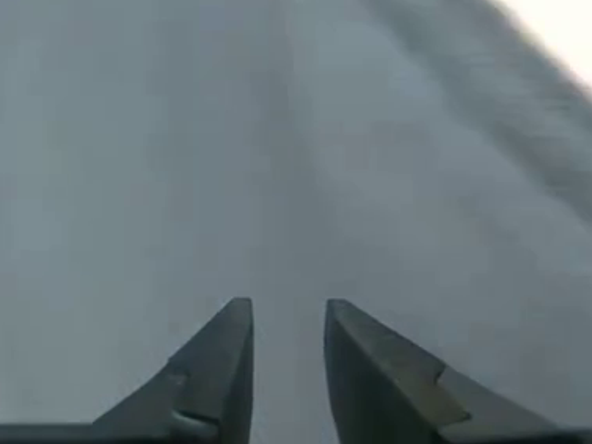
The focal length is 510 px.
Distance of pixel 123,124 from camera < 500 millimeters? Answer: Yes
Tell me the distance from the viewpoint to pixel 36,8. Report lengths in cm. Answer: 23.7
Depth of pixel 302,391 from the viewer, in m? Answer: 0.171
